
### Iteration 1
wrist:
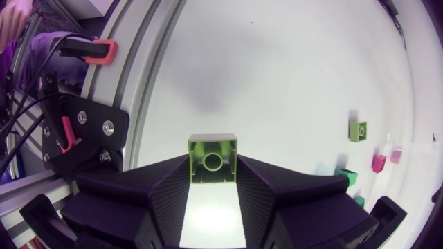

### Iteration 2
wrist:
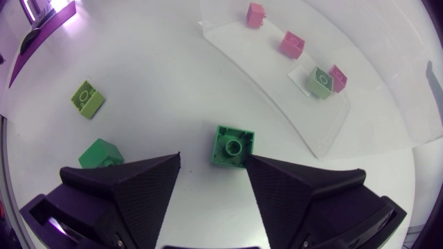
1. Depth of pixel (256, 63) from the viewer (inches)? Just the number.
7.4
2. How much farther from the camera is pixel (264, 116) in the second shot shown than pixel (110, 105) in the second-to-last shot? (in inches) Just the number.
1.2
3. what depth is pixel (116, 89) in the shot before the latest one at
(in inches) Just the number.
5.2
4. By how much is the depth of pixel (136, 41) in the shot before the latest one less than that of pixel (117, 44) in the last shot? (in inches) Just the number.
1.9
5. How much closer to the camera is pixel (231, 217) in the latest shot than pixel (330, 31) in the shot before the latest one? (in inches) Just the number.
2.8
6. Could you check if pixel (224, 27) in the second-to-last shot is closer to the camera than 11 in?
yes
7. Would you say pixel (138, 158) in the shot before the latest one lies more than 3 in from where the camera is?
yes
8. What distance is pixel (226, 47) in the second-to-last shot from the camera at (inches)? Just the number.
7.1
